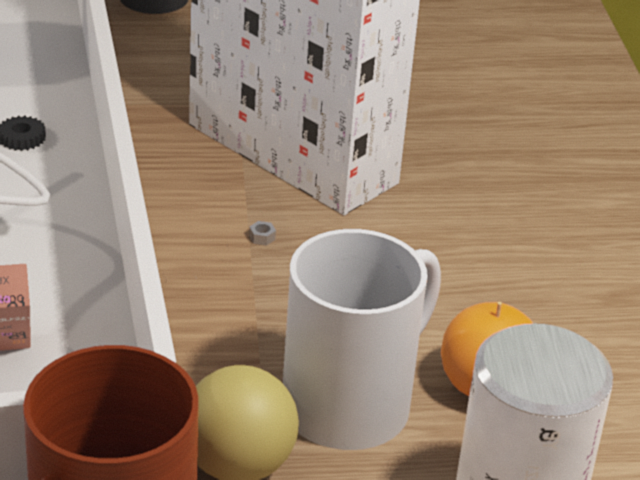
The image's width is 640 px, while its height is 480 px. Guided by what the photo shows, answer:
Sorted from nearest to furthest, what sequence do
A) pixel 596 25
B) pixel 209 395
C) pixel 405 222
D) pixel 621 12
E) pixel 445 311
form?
1. pixel 209 395
2. pixel 445 311
3. pixel 405 222
4. pixel 596 25
5. pixel 621 12

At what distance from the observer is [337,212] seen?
115.7 centimetres

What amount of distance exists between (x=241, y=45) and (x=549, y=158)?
25.4 cm

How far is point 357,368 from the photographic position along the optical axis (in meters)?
0.926

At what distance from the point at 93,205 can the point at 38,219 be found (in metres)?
0.041

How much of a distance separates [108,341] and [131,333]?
16 millimetres

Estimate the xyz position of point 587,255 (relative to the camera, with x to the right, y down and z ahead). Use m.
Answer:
(0.187, 0.011, 1.135)

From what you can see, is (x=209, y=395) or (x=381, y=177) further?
(x=381, y=177)

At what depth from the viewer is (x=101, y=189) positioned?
1156mm

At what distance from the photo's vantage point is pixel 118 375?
864mm

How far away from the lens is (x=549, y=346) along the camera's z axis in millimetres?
881

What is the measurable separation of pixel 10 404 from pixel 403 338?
0.733 ft

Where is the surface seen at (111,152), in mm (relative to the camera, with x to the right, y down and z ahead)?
(-144, -60, 1120)

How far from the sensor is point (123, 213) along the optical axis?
1.056 m

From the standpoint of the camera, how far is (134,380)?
2.838 feet

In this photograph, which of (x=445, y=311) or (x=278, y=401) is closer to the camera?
(x=278, y=401)

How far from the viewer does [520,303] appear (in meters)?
1.087
